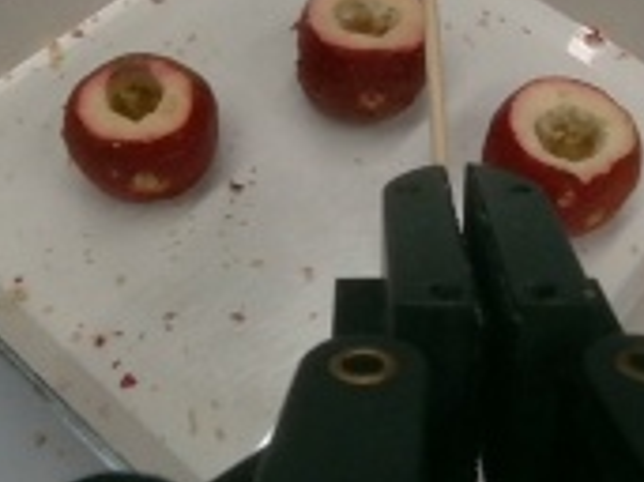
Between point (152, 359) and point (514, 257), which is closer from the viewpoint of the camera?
point (514, 257)

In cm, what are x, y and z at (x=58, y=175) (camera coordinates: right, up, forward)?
(-5.3, 1.4, 16.9)

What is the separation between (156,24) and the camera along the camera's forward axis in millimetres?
189

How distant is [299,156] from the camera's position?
0.172 meters

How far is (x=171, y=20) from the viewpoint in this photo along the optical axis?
190 mm

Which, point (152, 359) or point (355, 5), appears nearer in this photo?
point (152, 359)

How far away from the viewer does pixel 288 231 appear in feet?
0.535

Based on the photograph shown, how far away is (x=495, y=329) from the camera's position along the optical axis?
0.260 ft

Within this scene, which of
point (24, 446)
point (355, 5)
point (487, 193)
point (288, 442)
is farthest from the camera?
point (355, 5)

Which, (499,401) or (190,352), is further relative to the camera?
(190,352)

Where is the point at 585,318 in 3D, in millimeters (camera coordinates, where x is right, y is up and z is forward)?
(24, -7, 73)

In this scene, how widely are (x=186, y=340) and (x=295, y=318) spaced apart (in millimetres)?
20

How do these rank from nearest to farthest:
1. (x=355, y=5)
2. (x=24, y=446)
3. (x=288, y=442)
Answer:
(x=288, y=442), (x=24, y=446), (x=355, y=5)

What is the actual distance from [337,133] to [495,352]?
10.3 cm

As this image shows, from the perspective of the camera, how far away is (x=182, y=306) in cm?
15.5

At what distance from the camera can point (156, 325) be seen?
6.04 inches

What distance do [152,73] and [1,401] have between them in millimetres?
66

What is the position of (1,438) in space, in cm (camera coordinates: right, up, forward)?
(-5.5, -3.4, 14.6)

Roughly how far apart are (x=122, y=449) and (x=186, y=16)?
0.332ft

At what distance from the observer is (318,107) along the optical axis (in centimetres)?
17.8

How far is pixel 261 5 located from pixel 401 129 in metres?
0.048

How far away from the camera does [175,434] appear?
144 millimetres
